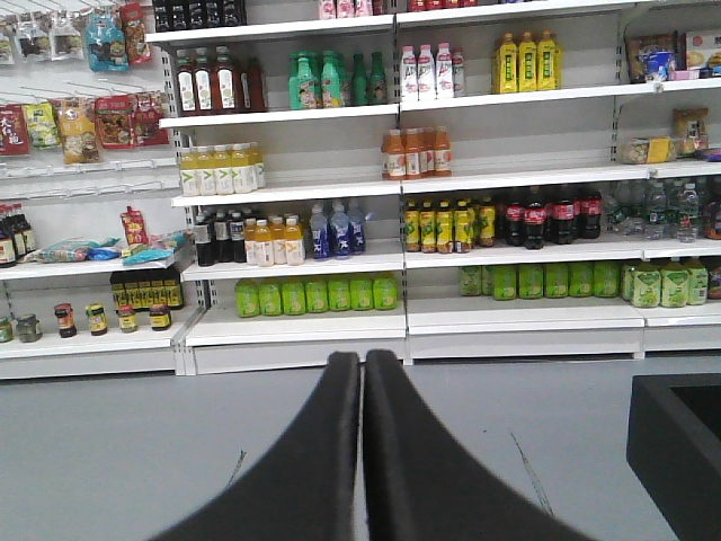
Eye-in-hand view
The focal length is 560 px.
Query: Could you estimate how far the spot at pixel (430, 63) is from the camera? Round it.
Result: Depth: 7 ft.
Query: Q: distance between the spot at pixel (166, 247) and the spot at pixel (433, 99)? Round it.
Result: ~4 ft
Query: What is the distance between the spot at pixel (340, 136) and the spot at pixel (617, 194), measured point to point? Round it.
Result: It's about 4 ft.
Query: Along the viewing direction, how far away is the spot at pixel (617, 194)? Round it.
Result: It's roughly 8 ft from the lens.
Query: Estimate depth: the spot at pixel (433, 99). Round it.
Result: About 7 ft from the camera.
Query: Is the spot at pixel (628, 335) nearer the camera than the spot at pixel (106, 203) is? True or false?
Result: true
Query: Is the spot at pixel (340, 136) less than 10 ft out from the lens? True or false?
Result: true
